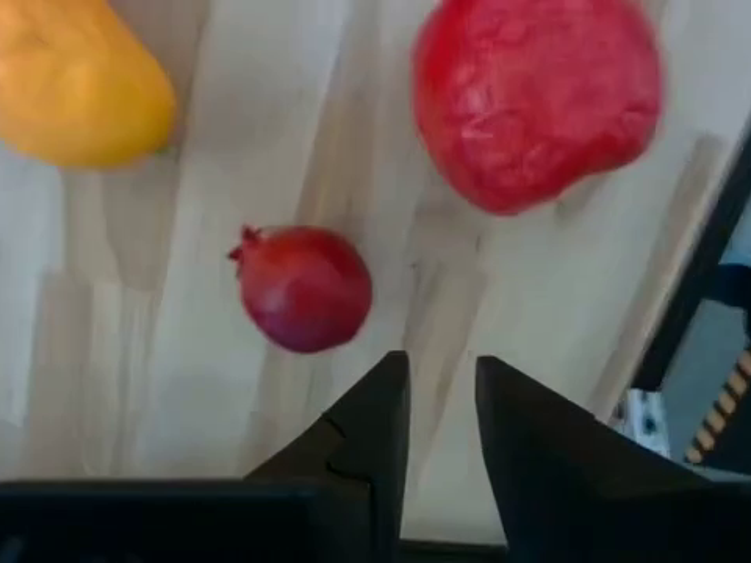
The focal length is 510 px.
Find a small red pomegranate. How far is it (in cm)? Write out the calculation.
Location: (304, 276)
Opposite edges: (241, 290), (371, 290)
Span in the image = 371 - 241 = 130 px
True span ≈ 4.5 cm
Depth = focal length * true span / span in the image = 510 * 4.5 / 130 = 17.7 cm
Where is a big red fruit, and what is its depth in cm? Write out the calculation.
Location: (540, 88)
Opposite edges: (415, 107), (661, 107)
Span in the image = 661 - 415 = 246 px
True span ≈ 6.9 cm
Depth = focal length * true span / span in the image = 510 * 6.9 / 246 = 14.3 cm
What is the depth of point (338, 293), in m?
0.18
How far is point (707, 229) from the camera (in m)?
0.24
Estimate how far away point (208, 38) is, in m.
0.17
